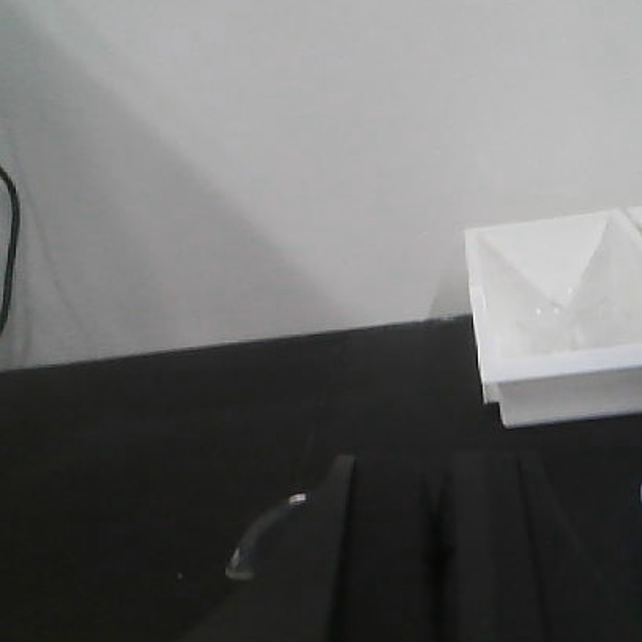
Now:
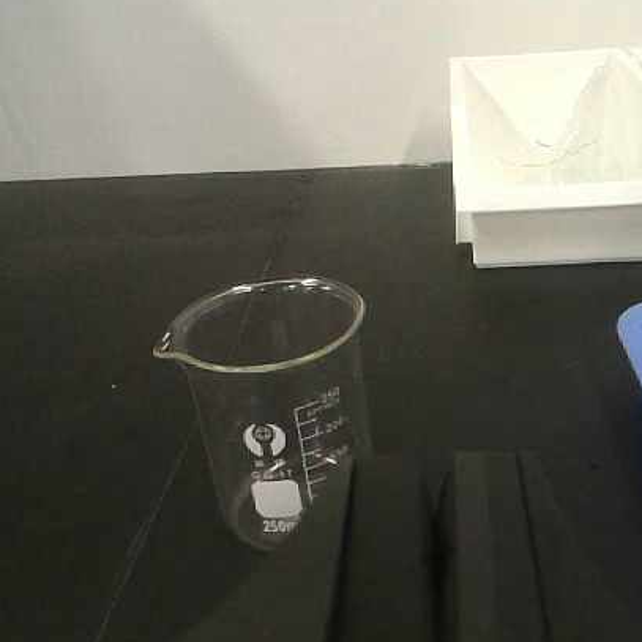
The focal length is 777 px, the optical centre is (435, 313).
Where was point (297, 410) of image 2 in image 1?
hidden
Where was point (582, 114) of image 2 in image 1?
[591, 268]
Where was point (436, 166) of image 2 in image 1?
[458, 319]
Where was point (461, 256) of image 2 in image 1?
[490, 415]
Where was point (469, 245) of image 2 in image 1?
[496, 405]
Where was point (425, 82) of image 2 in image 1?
[444, 247]
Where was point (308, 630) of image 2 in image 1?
on the gripper
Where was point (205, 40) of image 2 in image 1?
[244, 226]
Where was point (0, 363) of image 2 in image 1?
[74, 556]
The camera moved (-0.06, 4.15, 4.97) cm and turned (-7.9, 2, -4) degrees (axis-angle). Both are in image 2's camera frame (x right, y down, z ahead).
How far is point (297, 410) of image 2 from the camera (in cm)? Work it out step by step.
In image 1: hidden, so can't triangulate
Depth ≈ 30.2 cm
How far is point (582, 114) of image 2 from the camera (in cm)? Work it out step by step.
In image 1: (591, 268)
Lens distortion: small
Without the rotation = (591, 268) rotated by (7.9, -2, 4) degrees = (572, 170)
Parallax in y = 170 - 114 = 56 px
Pixels from centre = 170 - 313 = -143 px
Depth = (focal length * move down - pixels from centre * move ahead) / parallax = (777 * 4.15 - (-143) * 4.97) / 56 = (3224.55 - (-710.71)) / 56 = 3935.26 / 56 = 70.3 cm
